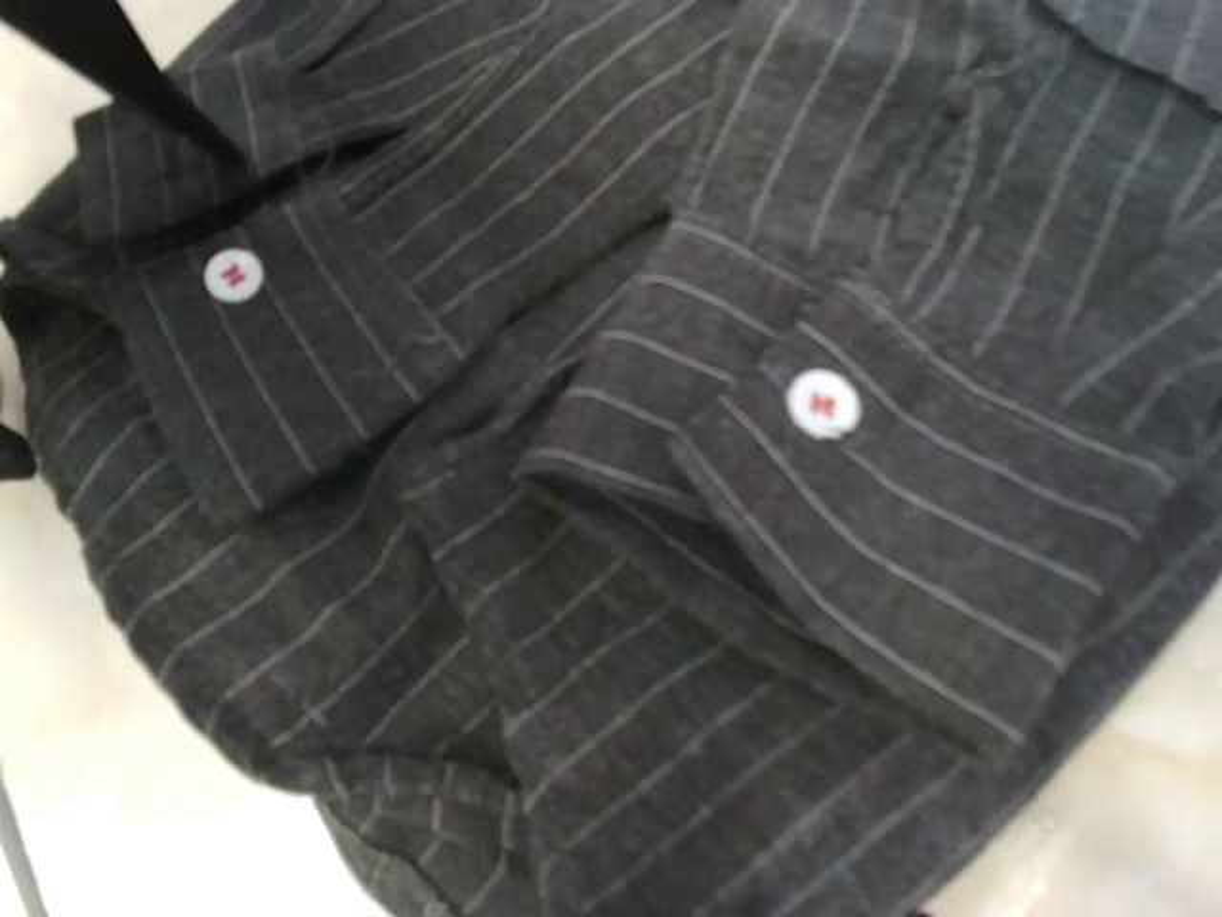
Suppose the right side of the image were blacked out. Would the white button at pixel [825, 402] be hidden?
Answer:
Yes
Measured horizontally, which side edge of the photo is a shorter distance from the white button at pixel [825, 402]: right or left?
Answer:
Right
